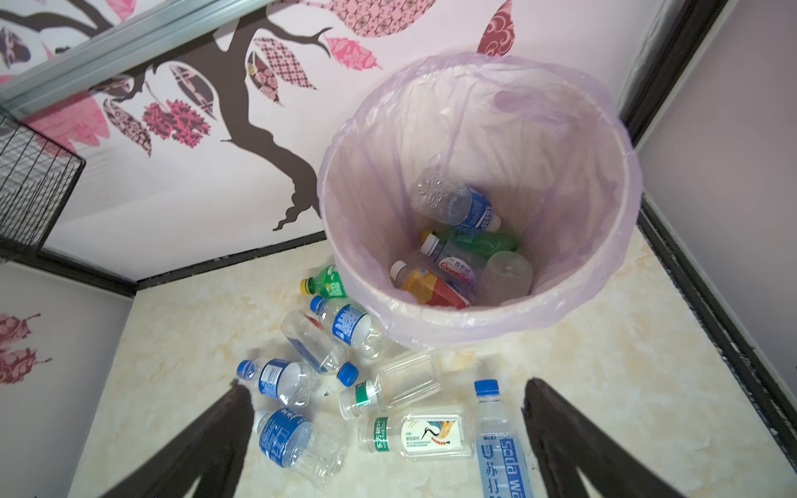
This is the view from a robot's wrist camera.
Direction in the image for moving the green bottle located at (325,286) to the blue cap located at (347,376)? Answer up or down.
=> down
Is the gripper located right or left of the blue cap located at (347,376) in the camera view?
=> right
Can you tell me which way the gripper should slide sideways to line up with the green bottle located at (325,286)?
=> left
